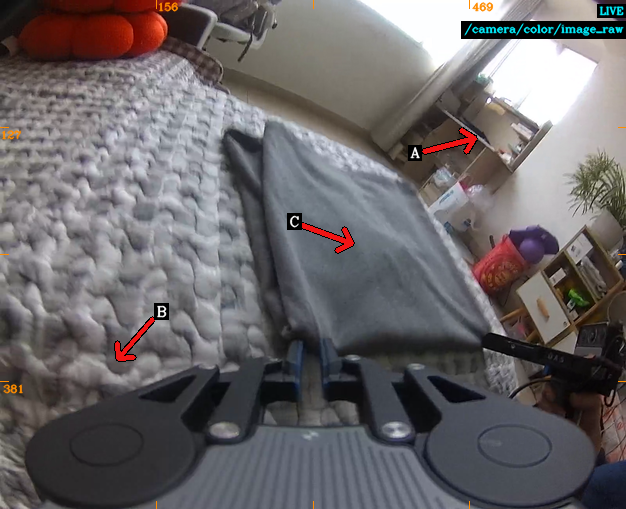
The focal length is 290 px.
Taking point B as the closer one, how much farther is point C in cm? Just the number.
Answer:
13.5
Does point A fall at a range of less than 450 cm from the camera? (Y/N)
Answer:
Y
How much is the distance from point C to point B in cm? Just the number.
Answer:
20.0
